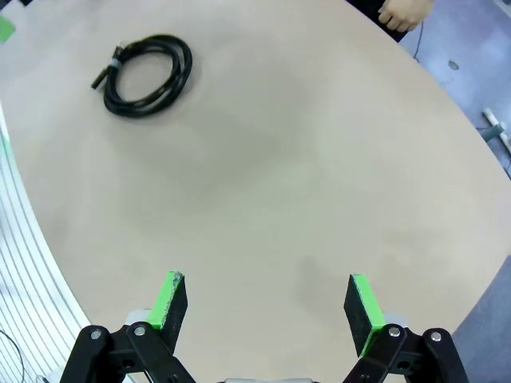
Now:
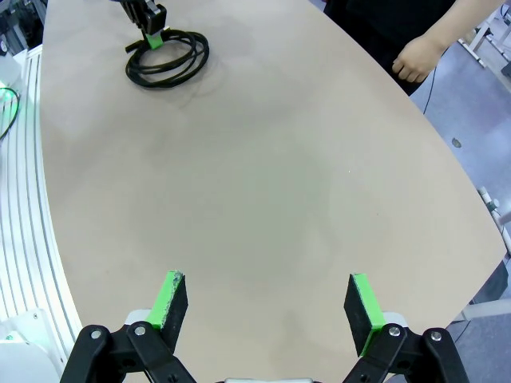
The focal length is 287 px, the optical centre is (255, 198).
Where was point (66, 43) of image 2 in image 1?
[25, 79]
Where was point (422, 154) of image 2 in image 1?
[438, 126]
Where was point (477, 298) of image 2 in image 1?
hidden
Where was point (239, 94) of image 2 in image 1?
[231, 99]
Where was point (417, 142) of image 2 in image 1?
[432, 113]
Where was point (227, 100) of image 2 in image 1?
[220, 111]
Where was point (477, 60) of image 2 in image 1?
out of view
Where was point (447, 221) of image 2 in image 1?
[469, 197]
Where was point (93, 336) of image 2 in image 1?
on the gripper
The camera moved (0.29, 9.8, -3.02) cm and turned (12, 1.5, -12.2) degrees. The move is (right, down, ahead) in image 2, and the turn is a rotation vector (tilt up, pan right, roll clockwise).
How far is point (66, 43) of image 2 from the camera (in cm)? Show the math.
Same point in image 1: (25, 79)
Lens distortion: too large to triangulate
Estimated depth ~ 44.9 cm
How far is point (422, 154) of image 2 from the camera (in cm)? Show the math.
Same point in image 1: (438, 126)
Lens distortion: too large to triangulate
Estimated depth ~ 39.9 cm
